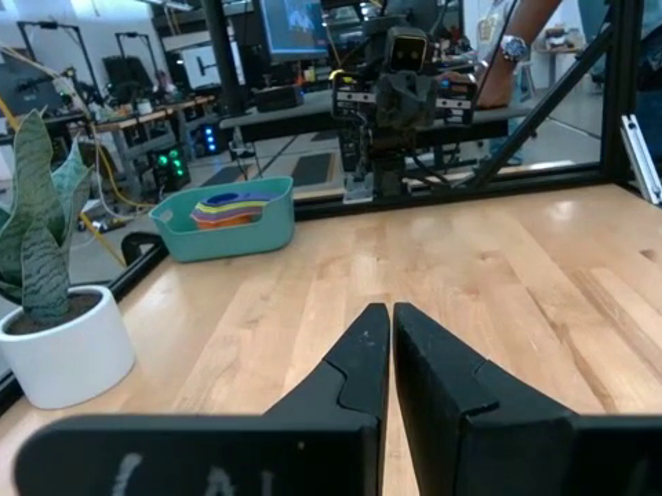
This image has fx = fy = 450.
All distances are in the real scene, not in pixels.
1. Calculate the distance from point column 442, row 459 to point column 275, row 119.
Roughly 113 cm
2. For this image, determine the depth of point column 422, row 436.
Roughly 8 cm
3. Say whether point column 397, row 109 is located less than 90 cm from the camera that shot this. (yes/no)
Yes
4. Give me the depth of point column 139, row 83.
Roughly 410 cm
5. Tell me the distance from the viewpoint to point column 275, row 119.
Roughly 113 cm
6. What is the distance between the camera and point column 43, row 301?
Roughly 39 cm
